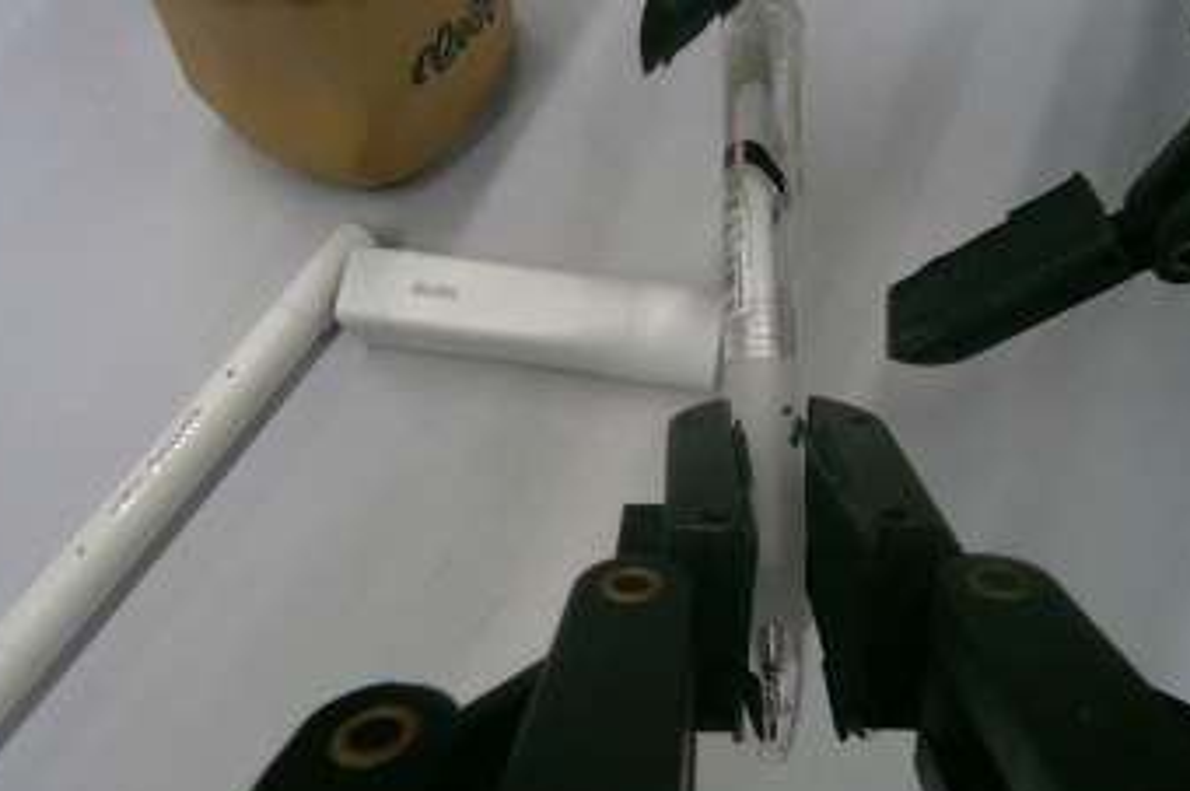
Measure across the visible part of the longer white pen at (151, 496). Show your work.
Physical size ~ 1.2 cm
Opposite edges: (128, 478), (174, 515)
Size in pixels = sqrt((174 - 128)**2 + (515 - 478)**2) = 59 px
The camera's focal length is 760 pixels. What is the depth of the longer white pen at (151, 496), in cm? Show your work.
Depth = focal length * physical size / size in pixels = 760 * 1.2 / 59 = 15.5 cm
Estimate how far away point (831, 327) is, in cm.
20.1
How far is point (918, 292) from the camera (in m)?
0.143
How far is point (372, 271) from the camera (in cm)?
17.5
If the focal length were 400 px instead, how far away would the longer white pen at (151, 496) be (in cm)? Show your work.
Depth = focal length * physical size / size in pixels = 400 * 1.2 / 59 = 8.1 cm
